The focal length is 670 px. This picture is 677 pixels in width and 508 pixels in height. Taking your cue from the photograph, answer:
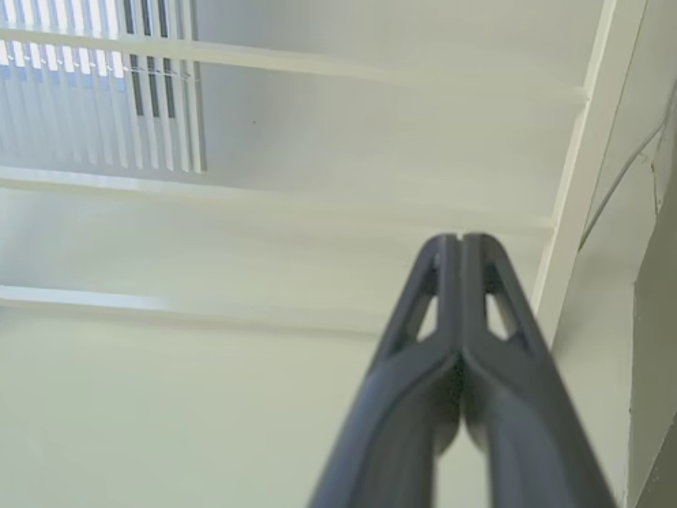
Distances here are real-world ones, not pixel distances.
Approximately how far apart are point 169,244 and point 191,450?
0.30m

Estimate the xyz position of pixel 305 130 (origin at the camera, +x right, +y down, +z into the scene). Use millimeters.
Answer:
(-49, -192, 1047)

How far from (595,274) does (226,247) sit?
574 millimetres

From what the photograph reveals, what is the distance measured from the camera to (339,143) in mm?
1048

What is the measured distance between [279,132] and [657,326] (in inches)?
24.98

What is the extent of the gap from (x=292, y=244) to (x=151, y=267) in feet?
0.68

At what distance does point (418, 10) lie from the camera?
932 mm

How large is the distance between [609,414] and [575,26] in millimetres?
585

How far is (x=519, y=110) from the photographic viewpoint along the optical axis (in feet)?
3.27

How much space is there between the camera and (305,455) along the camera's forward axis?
98.1cm

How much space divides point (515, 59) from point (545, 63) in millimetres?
46

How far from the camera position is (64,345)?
3.386ft

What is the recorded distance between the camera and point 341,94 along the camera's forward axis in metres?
1.02

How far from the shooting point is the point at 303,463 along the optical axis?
3.213ft

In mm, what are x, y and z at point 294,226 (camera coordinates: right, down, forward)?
(-64, -41, 1054)

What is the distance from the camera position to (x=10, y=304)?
1.04 meters

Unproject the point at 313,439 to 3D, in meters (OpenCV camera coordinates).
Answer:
(-0.031, 0.264, 0.986)

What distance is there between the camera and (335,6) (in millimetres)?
939
